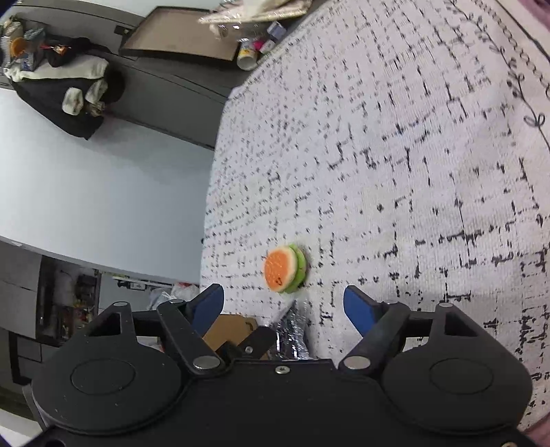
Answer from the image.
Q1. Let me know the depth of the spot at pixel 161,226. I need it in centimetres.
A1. 132.4 centimetres

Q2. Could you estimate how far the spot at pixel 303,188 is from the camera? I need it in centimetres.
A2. 30.4 centimetres

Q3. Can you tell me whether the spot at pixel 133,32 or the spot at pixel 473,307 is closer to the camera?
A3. The spot at pixel 473,307

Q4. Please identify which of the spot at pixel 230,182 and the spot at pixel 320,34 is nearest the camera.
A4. The spot at pixel 320,34

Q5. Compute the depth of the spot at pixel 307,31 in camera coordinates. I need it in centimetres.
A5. 38.3 centimetres

